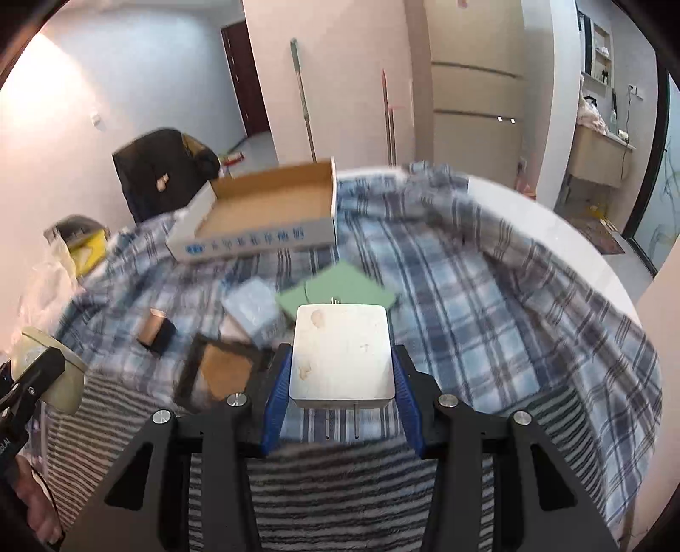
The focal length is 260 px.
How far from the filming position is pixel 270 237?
11.93 inches

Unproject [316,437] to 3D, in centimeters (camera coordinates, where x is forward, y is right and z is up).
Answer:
(17.3, -1.7, -11.7)

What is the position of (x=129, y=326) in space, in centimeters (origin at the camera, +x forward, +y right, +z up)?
(27.0, -28.7, -5.8)

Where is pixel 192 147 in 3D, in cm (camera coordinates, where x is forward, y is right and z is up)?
(119.4, -85.3, 79.6)

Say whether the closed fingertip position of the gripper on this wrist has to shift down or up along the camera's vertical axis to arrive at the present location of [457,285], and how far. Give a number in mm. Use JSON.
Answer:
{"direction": "up", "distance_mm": 34}

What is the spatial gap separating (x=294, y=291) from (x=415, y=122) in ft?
5.275

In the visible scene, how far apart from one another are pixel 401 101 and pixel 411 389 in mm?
1726

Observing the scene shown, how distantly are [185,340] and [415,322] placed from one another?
24.3cm

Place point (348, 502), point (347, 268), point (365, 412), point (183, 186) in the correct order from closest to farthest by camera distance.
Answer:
point (348, 502) < point (365, 412) < point (347, 268) < point (183, 186)

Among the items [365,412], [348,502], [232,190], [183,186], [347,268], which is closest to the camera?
[348,502]

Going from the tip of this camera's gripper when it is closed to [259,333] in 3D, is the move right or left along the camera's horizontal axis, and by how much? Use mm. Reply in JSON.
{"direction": "left", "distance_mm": 65}

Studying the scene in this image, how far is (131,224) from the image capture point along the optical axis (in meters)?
1.586

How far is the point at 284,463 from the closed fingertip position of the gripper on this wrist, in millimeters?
91

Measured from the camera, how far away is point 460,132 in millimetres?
1030

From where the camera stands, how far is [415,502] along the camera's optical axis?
0.358 ft

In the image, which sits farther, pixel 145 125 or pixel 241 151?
pixel 241 151

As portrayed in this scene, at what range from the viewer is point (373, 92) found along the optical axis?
4.173 feet

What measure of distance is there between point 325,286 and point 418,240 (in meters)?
0.148

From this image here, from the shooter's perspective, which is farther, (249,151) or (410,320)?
(249,151)

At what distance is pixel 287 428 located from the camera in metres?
0.180

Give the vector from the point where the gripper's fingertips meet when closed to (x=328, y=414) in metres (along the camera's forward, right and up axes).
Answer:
(0.057, -0.009, -0.066)

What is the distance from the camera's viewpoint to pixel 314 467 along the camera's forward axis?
5.37 inches

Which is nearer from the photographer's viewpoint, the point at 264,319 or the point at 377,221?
the point at 264,319

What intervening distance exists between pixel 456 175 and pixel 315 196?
0.226m

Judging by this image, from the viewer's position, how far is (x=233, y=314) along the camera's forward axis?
21.6 centimetres

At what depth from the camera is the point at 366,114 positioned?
1386 mm

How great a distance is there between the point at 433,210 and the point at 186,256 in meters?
0.337
